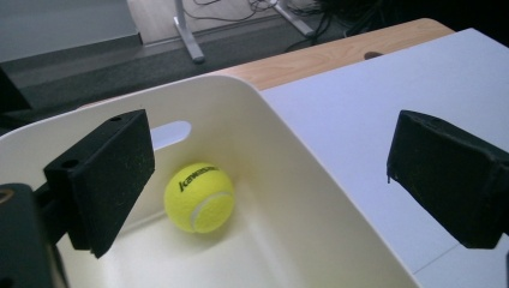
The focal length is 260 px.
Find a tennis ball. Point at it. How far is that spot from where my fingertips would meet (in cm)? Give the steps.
Where the fingertips would meet: pixel (265, 132), depth ≈ 10.8 cm
Tennis ball: pixel (198, 193), depth ≈ 23.4 cm
Forward = object depth - fingertip depth = 23.4 - 10.8 = 12.6 cm
Right of the fingertips ≈ -5.5 cm
Down from the fingertips ≈ 4.9 cm
Distance = sqrt(forward^2 + right^2 + down^2) = sqrt(12.6^2 + (-5.5)^2 + 4.9^2) = 14.6 cm
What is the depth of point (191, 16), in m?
1.937
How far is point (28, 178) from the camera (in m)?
0.181
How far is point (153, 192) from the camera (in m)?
0.261
